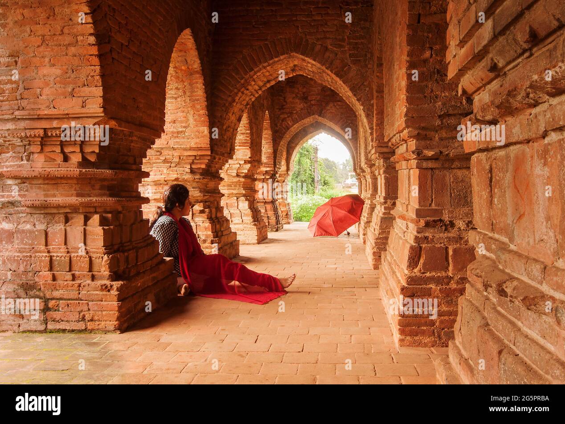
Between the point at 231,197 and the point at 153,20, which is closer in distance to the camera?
the point at 153,20

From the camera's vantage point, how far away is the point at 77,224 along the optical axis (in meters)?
4.02

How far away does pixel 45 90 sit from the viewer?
3.91 m

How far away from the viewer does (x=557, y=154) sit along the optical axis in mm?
1408

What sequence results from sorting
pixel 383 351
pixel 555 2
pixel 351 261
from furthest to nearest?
pixel 351 261 > pixel 383 351 > pixel 555 2

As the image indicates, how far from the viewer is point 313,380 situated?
9.45 ft

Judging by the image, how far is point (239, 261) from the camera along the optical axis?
8.03 m

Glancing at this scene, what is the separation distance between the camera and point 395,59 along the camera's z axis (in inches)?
181

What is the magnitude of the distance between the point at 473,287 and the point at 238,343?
210 cm

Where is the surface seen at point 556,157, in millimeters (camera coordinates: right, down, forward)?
(903, -179, 1415)

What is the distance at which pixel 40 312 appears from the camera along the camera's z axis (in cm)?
395

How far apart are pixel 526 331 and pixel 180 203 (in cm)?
439

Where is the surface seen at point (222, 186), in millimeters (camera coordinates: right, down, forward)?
(-1574, -676, 11249)

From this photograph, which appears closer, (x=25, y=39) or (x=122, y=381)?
(x=122, y=381)

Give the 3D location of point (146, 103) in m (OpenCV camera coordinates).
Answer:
(-1.47, -1.18, 4.65)

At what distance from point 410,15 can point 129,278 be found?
11.6ft

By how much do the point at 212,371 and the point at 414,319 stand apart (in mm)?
1675

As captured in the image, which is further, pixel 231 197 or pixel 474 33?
pixel 231 197

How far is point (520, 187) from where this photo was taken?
1725 mm

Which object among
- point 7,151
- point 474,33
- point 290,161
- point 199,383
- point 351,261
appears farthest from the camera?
point 290,161

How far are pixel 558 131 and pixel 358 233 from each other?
446 inches

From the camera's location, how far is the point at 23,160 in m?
4.08

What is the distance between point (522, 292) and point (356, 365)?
181 centimetres
